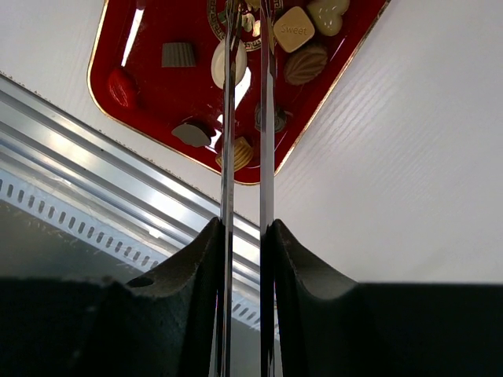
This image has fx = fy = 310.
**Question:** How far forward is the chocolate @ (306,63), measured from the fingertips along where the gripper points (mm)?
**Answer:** approximately 126 mm

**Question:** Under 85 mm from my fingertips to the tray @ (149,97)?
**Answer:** nope

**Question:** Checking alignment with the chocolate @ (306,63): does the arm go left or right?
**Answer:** right

